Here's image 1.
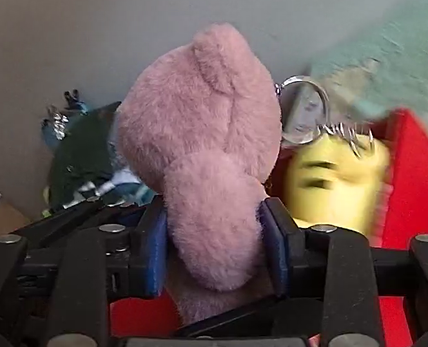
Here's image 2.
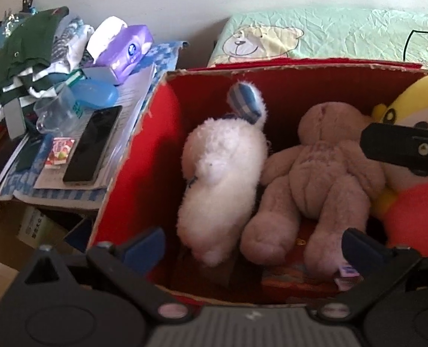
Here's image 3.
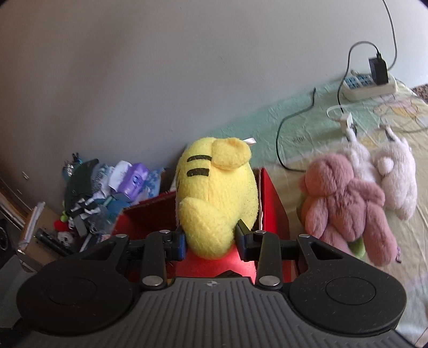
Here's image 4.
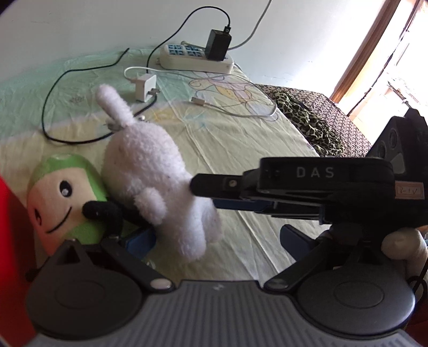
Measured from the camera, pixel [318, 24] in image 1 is seventy-three centimetres away.
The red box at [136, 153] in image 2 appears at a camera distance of twenty-one centimetres.
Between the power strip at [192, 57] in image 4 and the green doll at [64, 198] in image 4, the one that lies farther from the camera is the power strip.
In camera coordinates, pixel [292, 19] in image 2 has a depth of forty-nine centimetres.
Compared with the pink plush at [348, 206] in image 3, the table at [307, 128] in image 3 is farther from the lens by twenty-seven centimetres.
